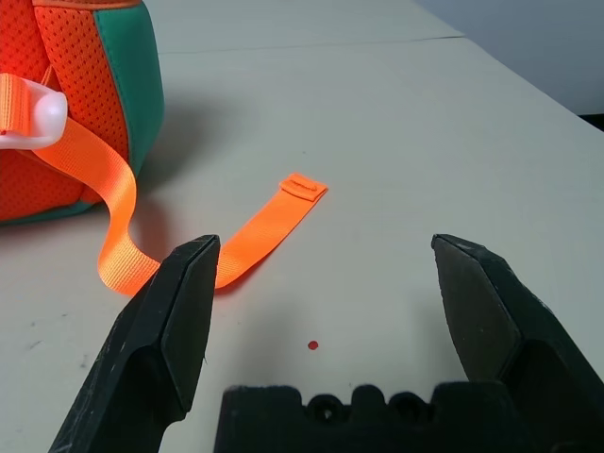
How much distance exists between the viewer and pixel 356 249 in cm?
19.8

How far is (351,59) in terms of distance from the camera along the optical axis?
402 mm

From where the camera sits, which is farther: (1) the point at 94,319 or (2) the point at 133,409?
(1) the point at 94,319

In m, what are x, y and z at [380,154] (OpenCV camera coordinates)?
(0.060, -0.051, 0.265)

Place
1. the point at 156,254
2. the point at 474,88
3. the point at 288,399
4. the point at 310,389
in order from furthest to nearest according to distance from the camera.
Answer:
the point at 474,88 → the point at 156,254 → the point at 310,389 → the point at 288,399

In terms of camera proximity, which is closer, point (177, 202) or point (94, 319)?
point (94, 319)

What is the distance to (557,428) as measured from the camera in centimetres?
7.0

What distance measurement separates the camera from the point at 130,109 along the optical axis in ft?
0.649

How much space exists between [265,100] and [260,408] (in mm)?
306

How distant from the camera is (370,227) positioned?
0.690 ft

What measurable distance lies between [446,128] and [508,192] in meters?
0.082

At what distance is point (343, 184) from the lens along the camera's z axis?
0.240 m

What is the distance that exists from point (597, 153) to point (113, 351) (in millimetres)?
323

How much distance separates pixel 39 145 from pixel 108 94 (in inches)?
1.63

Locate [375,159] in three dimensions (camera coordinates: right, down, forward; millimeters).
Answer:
(55, -46, 260)

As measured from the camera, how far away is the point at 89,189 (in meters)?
0.210

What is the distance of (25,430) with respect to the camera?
0.433 feet

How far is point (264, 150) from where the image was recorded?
0.894ft

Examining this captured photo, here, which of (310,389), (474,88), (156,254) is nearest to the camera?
(310,389)

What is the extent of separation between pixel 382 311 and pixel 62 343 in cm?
14.1

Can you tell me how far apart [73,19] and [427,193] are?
0.686ft

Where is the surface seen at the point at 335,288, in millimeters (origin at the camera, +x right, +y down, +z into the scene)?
(19, 30, 179)

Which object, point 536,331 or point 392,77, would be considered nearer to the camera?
point 536,331
